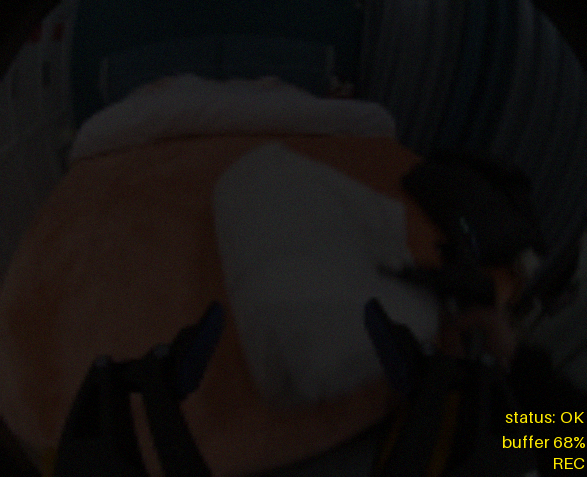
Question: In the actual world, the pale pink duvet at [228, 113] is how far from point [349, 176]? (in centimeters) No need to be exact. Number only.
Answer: 56

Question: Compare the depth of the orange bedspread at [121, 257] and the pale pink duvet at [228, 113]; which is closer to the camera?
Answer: orange bedspread

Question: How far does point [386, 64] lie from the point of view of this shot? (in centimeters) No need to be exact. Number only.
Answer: 132

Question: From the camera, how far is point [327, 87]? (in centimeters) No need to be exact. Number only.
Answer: 166

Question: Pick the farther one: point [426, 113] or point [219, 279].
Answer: point [426, 113]

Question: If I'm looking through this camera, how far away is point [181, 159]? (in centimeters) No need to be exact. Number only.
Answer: 65

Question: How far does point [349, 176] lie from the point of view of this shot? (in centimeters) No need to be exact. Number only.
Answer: 67

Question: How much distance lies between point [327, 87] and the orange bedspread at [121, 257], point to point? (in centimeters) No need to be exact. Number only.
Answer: 205

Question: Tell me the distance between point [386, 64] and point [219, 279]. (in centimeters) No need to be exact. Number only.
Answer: 206

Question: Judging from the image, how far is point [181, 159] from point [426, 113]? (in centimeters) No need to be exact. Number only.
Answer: 157

